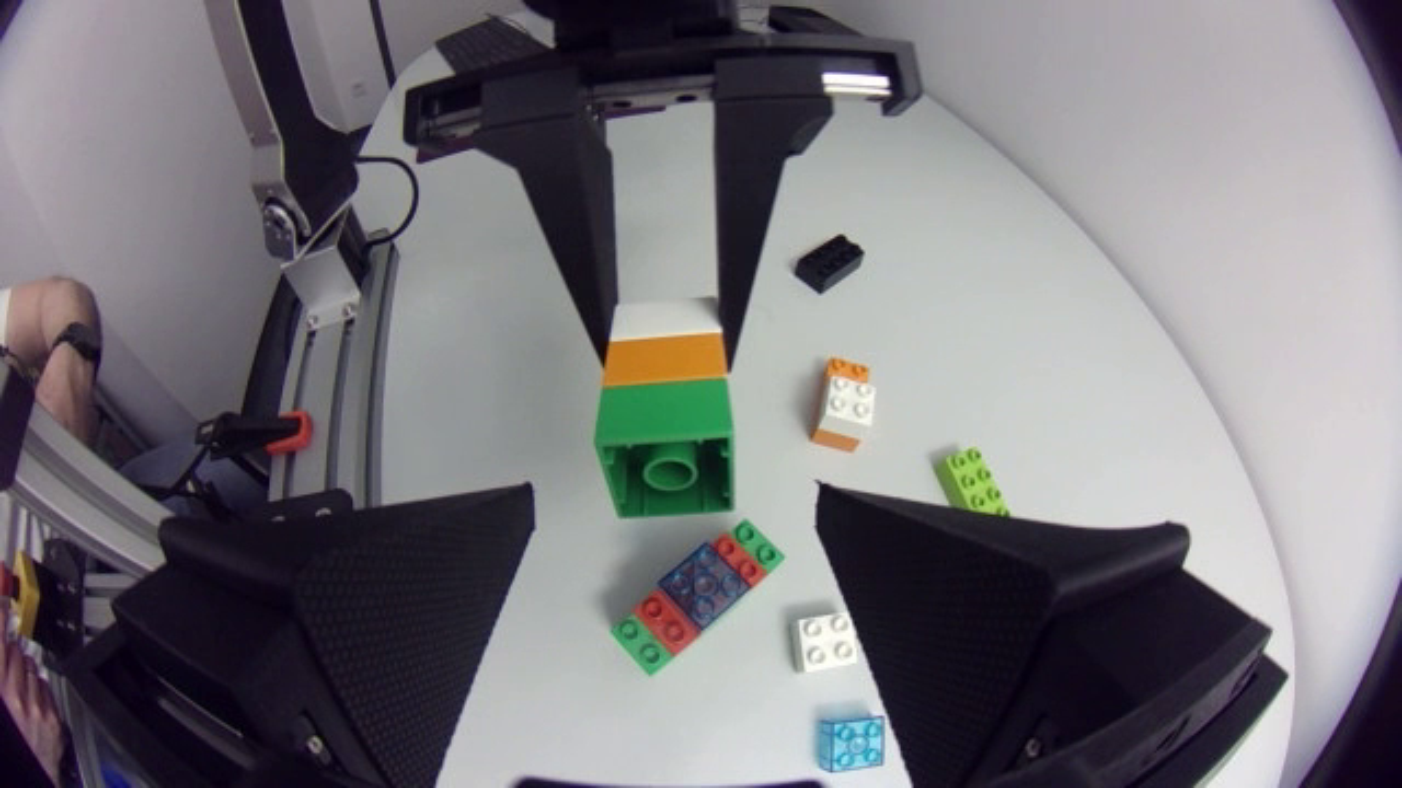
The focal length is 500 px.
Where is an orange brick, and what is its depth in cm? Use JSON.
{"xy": [664, 360], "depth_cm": 12.9}
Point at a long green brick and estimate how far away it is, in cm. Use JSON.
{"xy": [967, 478], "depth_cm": 29.1}
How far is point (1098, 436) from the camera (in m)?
0.333
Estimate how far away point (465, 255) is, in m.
0.438
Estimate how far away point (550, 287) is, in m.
0.413
